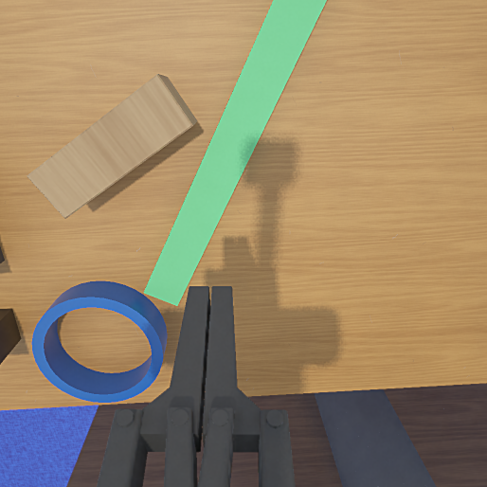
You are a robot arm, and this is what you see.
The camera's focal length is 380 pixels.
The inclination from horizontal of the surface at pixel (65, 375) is 89 deg.
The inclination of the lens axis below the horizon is 69 deg.
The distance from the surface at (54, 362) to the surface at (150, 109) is 0.199 m.
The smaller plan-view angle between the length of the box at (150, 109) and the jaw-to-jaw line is 34 deg.
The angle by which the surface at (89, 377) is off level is 90 deg.
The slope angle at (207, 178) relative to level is 0 deg.
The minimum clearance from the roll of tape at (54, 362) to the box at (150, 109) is 0.059 m.
